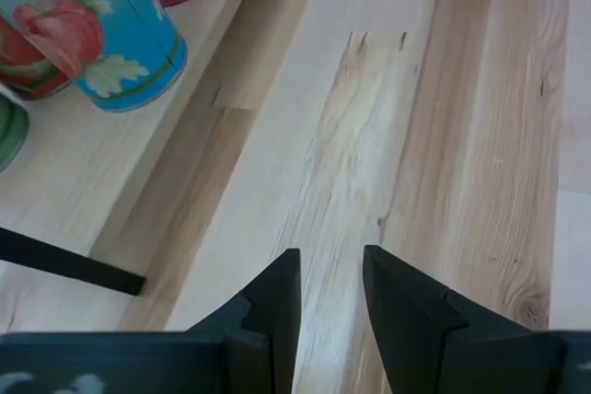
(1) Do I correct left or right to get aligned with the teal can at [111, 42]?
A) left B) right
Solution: A
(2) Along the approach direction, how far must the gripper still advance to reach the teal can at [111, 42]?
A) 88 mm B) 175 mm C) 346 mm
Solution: A
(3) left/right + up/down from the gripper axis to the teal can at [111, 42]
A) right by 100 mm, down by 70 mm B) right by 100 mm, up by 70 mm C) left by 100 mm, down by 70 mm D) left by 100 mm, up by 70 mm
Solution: D
